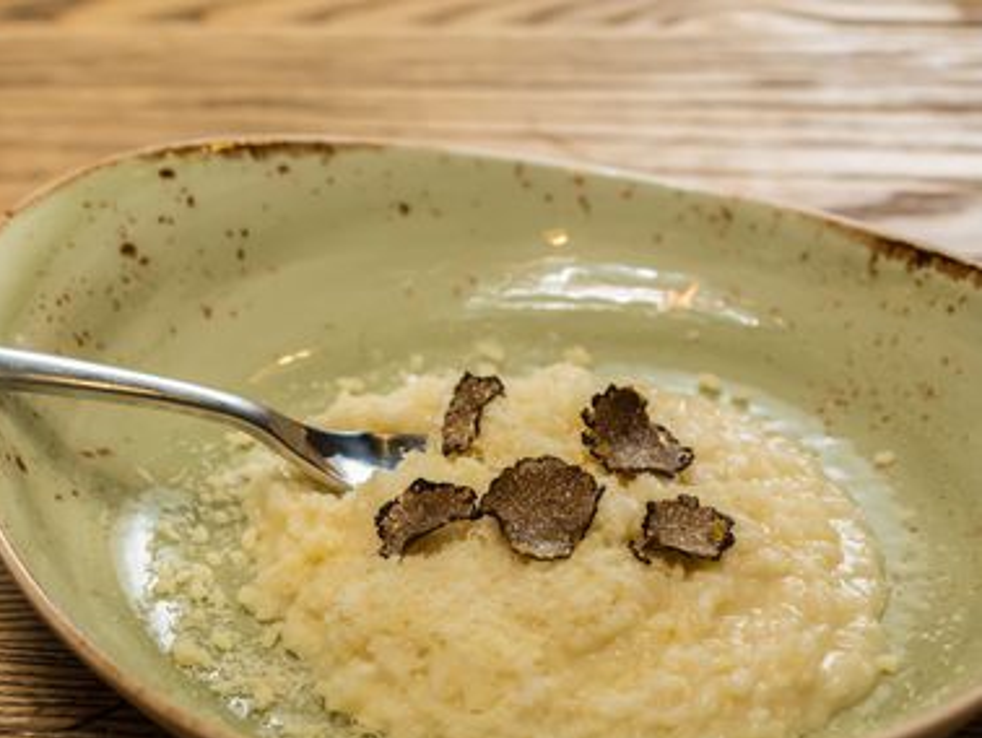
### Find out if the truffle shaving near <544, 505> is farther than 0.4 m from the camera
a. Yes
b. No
a

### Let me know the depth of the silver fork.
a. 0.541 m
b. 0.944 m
a

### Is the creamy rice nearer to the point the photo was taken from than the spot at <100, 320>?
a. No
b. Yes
b

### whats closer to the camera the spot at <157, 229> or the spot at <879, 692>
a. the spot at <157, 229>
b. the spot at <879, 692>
b

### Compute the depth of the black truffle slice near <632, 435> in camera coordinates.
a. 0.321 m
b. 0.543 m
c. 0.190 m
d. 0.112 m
b

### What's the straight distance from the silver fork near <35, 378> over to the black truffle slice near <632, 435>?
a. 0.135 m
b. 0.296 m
a

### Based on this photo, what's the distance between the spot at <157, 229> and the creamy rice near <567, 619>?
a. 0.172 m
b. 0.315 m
a

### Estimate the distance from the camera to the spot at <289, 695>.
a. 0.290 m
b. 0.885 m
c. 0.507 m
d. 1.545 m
c

